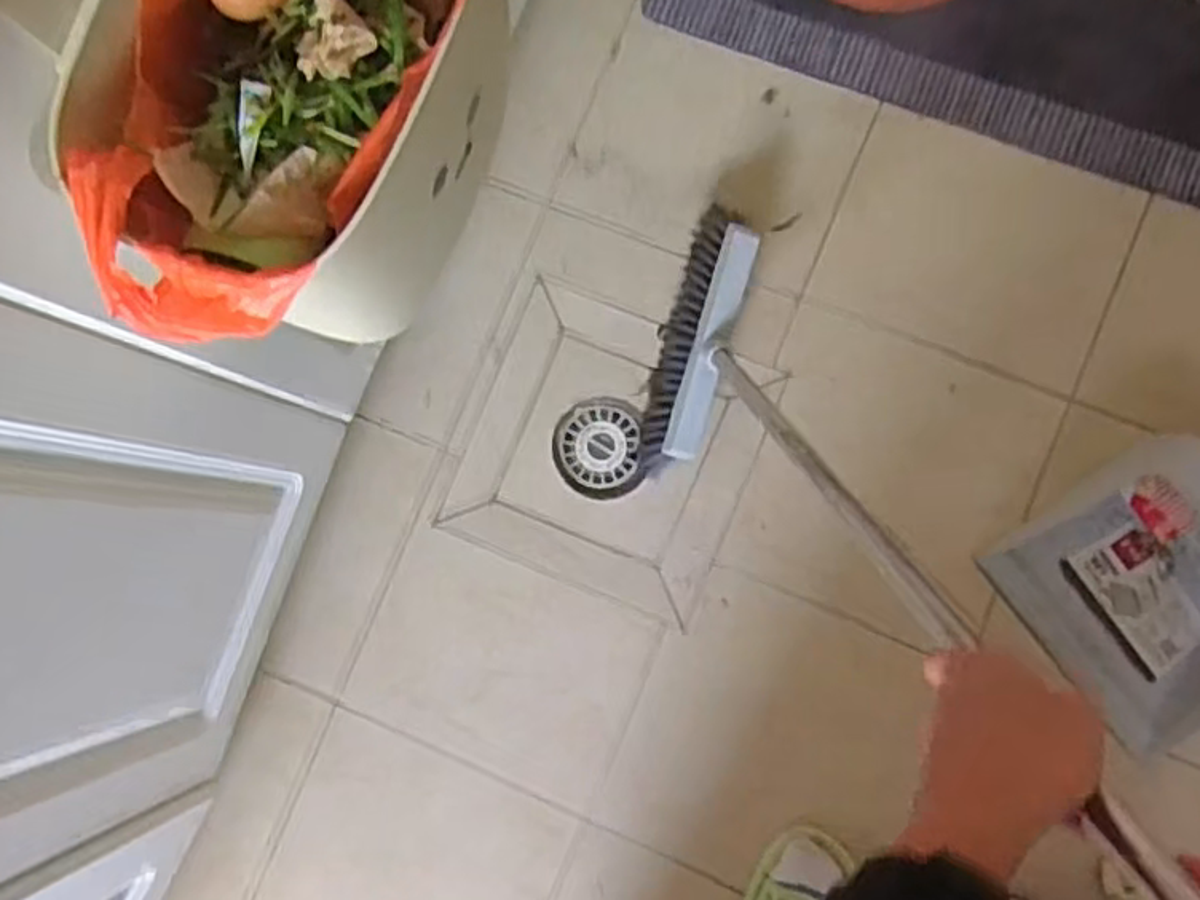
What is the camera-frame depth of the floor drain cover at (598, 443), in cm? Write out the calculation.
Edge pixels: (598, 397), (598, 500)
True size across the line of sight ≈ 11.4 cm
Apparent size = 500 - 397 = 103 px
Focal length ≈ 970 px
Distance from the camera = focal length * true size / apparent size = 970 * 11.4 / 103 = 107.4 cm
